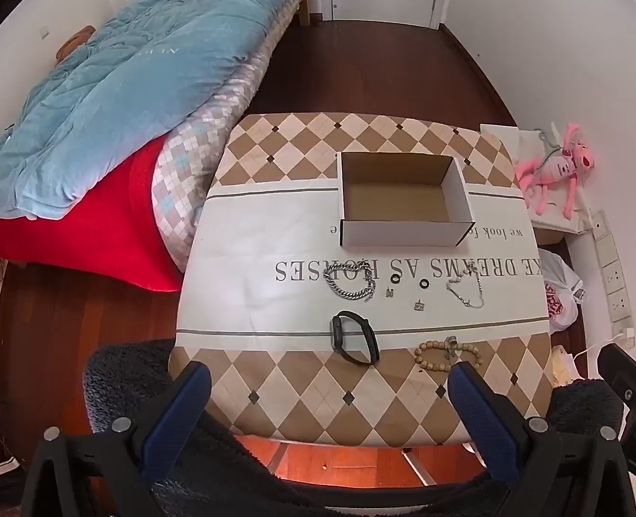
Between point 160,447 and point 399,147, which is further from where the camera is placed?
point 399,147

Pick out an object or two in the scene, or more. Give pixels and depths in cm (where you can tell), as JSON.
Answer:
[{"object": "black smart band", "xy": [353, 343]}, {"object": "wooden bead bracelet", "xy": [449, 354]}, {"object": "thin silver chain", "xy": [467, 289]}, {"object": "blue quilt", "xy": [127, 77], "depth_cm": 40.3}, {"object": "open cardboard box", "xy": [403, 232], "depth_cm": 37.9}, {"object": "heavy silver chain bracelet", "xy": [349, 281]}]

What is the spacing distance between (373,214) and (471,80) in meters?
1.647

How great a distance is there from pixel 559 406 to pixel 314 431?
0.386 m

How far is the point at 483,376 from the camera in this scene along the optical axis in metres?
0.329

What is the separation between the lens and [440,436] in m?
0.302

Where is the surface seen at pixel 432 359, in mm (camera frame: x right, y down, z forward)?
(152, 132, 346)

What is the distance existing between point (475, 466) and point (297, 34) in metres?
2.602

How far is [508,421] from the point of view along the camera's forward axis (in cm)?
6.2

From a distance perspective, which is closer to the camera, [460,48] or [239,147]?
[239,147]

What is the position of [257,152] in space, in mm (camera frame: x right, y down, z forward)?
(-114, -199, 511)

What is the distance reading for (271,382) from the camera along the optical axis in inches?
13.67

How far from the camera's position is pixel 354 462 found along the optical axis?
25.58 inches

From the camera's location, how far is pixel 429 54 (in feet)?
4.912

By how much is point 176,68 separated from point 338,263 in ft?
1.689

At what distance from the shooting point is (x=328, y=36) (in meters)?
1.622

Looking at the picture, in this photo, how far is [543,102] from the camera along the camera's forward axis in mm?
804
